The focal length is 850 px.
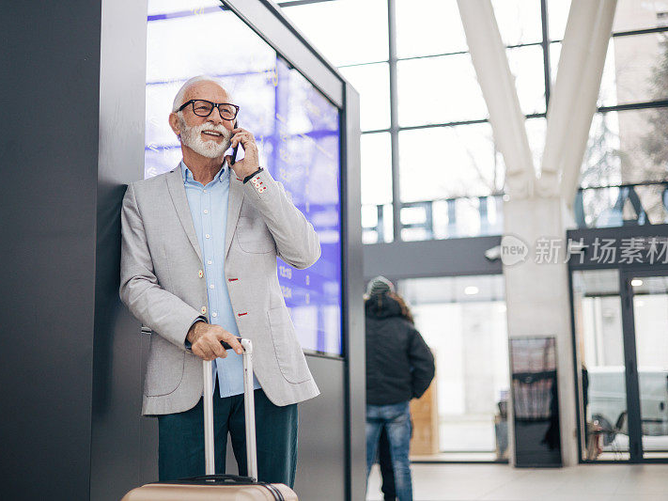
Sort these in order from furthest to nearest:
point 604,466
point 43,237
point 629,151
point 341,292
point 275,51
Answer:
point 629,151
point 604,466
point 341,292
point 275,51
point 43,237

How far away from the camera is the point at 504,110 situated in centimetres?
965

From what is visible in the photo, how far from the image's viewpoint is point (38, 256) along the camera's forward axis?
2.29 metres

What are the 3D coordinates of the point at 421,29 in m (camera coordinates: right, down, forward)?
(1.35, -3.40, 13.03)

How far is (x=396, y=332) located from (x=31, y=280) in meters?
3.31

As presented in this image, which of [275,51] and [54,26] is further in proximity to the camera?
[275,51]

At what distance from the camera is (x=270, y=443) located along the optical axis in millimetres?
2328

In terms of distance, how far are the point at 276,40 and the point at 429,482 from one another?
18.2 feet

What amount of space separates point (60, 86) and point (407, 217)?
10.1m

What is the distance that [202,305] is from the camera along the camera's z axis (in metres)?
2.29

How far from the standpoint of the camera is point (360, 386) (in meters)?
4.95

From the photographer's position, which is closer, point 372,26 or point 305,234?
point 305,234

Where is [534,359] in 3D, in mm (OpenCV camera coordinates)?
(2415, 1315, 10207)

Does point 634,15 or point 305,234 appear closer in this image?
point 305,234

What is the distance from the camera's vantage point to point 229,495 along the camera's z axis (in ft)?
5.70

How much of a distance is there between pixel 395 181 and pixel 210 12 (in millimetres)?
9238

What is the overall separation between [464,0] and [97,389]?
276 inches

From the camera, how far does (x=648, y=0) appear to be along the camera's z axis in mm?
12391

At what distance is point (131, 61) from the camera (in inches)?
100

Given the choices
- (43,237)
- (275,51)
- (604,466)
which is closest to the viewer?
(43,237)

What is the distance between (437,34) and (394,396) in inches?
351

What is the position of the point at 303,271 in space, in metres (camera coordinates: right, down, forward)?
(-0.15, 0.10, 4.17)

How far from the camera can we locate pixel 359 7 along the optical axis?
44.1 ft
